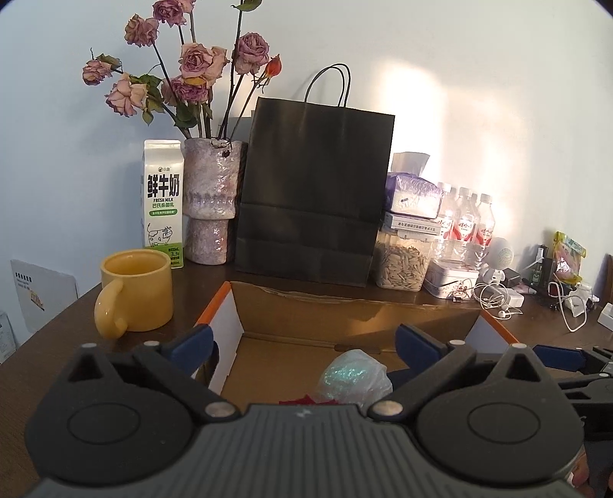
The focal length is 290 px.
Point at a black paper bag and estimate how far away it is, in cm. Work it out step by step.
Pixel: (312, 191)
Edge pixels: (243, 183), (383, 202)
Span in pixels = √((383 − 243)² + (202 − 183)²) = 141 px
Real span ≈ 25.2 cm
Depth = focal length × real span / span in pixels = 290 × 25.2 / 141 = 51.8 cm
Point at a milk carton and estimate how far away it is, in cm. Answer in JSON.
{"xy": [163, 203], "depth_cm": 44.2}
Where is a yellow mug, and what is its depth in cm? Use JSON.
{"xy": [134, 290], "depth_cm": 27.7}
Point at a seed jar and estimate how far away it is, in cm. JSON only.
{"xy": [402, 263], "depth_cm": 52.0}
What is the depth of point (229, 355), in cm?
27.4
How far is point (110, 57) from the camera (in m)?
0.346
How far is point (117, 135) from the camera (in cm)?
55.1
